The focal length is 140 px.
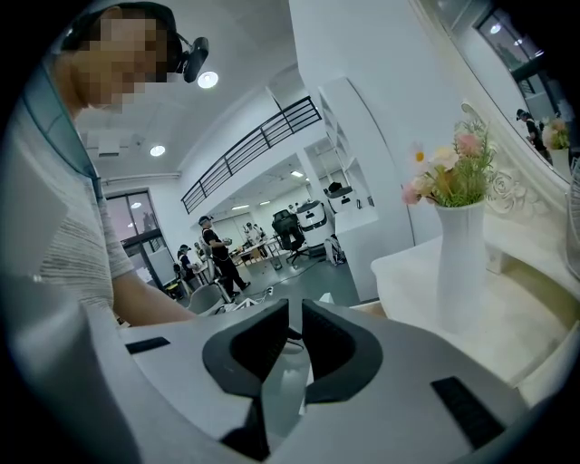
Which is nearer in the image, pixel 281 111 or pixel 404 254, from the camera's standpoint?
pixel 404 254

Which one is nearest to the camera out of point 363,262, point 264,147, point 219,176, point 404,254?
point 404,254

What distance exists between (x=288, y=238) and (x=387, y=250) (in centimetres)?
197.6

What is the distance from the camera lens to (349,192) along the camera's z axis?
2.28 metres

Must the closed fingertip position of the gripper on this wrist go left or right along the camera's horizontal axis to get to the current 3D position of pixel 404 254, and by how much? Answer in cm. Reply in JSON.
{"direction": "right", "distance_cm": 43.3}

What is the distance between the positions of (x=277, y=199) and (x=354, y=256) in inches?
172.20

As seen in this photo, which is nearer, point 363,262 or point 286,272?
point 363,262

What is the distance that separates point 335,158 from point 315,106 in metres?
1.65

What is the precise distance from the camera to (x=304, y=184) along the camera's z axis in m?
4.63

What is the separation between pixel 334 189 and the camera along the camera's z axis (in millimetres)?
2651

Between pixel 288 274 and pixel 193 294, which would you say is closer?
pixel 193 294

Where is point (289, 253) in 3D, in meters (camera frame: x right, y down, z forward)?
(-0.088, 0.586, 3.798)

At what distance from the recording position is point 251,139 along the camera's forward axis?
3.29 metres

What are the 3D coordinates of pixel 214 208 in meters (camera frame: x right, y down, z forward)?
(-2.716, -0.820, 4.324)

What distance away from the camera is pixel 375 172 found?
84.8 centimetres

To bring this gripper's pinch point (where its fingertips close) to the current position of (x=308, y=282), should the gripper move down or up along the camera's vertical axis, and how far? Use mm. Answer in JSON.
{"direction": "down", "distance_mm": 722}

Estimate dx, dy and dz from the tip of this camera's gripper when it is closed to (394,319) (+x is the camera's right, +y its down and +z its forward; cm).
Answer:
(24.1, 14.7, 13.2)

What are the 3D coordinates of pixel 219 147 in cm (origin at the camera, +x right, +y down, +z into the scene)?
(-232.4, -272.1, 363.9)

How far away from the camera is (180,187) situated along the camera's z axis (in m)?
4.67

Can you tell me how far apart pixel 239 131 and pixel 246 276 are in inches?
162.71

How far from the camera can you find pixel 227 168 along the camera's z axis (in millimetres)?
3666

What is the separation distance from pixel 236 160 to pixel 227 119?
59.95 inches

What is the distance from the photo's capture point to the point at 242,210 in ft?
17.05

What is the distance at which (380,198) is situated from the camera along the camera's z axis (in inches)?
35.13

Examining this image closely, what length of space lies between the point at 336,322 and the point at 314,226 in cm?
260.1

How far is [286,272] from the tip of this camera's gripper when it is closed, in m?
2.71

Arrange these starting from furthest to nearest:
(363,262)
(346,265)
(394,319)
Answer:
(346,265) > (363,262) > (394,319)
